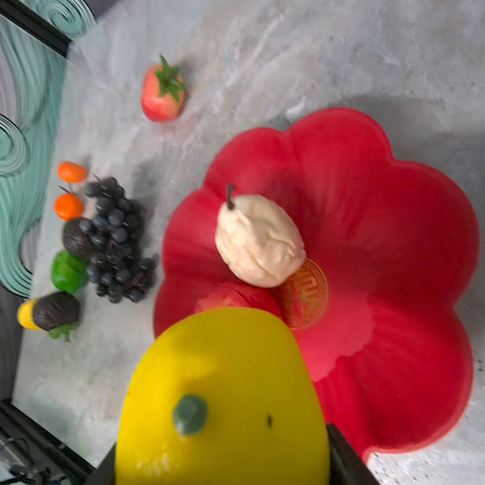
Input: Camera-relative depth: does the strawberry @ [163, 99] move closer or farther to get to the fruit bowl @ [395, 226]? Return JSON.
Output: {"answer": "closer"}
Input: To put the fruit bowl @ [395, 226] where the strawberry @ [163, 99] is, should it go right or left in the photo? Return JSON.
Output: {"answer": "left"}
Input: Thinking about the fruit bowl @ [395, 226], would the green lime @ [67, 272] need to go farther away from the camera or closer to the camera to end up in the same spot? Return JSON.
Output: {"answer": "closer"}
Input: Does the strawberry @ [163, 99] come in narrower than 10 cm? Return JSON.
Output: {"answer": true}
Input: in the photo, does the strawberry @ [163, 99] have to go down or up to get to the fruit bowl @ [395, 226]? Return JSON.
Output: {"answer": "down"}
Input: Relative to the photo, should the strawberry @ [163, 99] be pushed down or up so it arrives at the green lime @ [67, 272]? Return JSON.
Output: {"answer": "down"}
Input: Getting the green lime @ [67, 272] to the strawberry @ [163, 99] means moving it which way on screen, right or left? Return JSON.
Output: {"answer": "right"}
